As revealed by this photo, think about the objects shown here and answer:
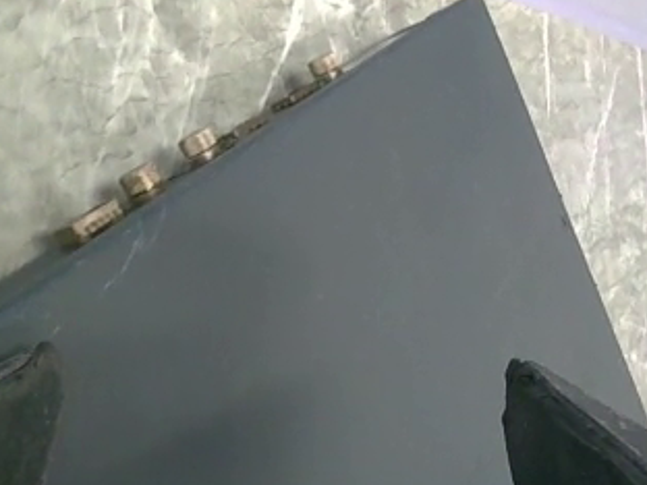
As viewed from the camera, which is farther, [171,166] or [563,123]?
[563,123]

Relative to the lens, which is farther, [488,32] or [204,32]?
[488,32]

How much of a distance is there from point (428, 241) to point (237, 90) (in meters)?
0.080

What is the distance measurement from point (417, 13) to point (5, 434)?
29.1cm

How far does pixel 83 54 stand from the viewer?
22.8 cm

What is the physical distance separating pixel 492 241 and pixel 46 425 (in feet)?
0.612

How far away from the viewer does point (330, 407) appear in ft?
0.698

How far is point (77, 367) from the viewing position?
0.161m

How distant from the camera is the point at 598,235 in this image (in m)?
0.474

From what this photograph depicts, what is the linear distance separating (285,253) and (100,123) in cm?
6.6

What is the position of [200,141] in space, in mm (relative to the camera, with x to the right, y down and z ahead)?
(-34, -27, 223)

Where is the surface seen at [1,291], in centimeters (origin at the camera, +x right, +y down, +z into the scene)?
(-7.9, 1.2, 19.6)

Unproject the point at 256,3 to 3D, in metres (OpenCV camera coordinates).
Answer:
(-0.024, -0.083, 0.286)

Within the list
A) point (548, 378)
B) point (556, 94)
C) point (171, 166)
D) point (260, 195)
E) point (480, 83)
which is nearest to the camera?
point (548, 378)

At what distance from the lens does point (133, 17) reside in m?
0.244

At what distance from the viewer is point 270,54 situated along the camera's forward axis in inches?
11.30

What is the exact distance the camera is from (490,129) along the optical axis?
303 millimetres

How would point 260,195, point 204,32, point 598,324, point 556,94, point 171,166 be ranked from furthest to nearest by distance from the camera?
1. point 556,94
2. point 598,324
3. point 204,32
4. point 171,166
5. point 260,195

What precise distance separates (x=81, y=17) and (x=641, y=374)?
1.292 feet

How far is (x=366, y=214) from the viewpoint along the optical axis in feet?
0.783

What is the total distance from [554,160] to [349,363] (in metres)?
0.267

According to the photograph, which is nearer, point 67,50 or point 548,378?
point 548,378

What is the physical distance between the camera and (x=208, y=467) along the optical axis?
0.179m
